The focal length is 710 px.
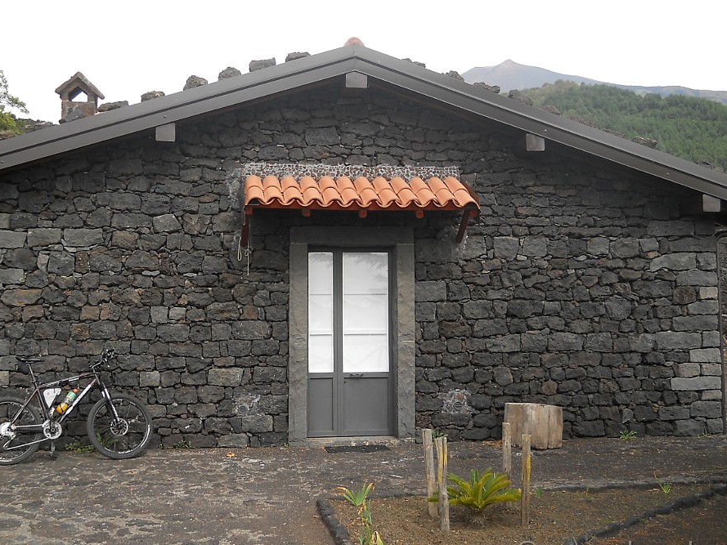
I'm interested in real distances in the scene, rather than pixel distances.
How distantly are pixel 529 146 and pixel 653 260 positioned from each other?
2.02 meters

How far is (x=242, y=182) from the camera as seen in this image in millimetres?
7490

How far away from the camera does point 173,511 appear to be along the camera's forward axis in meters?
5.22

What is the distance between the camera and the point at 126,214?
7.25 metres

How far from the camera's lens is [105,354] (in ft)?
23.0

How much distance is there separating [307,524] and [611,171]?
5377mm

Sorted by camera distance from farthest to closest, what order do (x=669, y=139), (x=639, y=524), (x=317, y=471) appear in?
1. (x=669, y=139)
2. (x=317, y=471)
3. (x=639, y=524)

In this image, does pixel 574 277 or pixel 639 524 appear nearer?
pixel 639 524

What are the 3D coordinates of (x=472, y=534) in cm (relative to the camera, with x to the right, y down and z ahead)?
(70, 170, 464)

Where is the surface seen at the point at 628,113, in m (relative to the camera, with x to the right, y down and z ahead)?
(14.13, -8.47, 38.44)

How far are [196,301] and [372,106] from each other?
286 cm

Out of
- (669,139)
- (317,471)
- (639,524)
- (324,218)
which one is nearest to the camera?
(639,524)

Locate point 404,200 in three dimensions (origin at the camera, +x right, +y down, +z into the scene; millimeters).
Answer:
(401, -709, 7028)

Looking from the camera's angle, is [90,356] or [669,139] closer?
[90,356]

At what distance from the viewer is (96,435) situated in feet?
22.5

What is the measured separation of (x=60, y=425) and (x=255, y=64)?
13.4 ft

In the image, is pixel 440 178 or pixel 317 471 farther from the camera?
pixel 440 178

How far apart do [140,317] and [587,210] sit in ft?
16.5

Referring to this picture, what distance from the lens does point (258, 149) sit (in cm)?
757

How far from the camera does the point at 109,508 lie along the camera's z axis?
5.26 metres

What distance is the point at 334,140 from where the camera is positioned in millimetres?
7740

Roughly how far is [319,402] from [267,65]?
3595 millimetres

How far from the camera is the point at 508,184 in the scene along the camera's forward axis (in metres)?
8.01
